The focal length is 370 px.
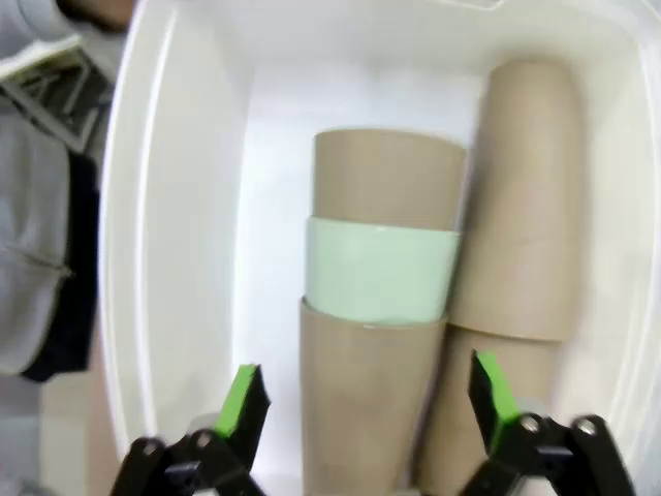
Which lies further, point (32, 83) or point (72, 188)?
point (32, 83)

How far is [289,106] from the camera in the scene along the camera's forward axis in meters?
0.246

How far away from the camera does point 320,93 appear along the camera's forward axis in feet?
0.802

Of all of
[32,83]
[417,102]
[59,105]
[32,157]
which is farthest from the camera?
[59,105]

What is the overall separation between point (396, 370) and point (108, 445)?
398mm

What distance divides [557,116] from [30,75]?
254.5 cm

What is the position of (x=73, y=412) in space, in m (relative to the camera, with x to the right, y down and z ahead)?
(-1.146, 0.702, 1.276)

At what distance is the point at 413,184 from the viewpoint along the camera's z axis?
152 millimetres

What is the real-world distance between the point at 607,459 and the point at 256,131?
0.847 feet

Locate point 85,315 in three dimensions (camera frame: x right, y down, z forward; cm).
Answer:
(-40.0, 9.9, 51.0)

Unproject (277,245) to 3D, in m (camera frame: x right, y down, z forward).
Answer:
(-0.037, -0.006, 0.252)

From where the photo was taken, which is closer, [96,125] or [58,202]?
[58,202]

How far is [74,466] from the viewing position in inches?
47.31

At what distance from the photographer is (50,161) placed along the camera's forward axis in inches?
16.97

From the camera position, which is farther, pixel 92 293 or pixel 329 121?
pixel 92 293

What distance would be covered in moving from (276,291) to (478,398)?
0.166 metres

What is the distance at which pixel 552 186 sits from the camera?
178 mm

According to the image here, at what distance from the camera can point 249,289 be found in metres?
0.253

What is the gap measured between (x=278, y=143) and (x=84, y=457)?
1724 mm

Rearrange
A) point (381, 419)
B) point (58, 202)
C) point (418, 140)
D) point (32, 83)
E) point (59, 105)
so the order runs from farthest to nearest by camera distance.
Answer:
point (59, 105), point (32, 83), point (58, 202), point (381, 419), point (418, 140)

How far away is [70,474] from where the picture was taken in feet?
3.905

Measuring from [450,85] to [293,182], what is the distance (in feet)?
0.429

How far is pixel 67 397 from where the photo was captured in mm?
1300
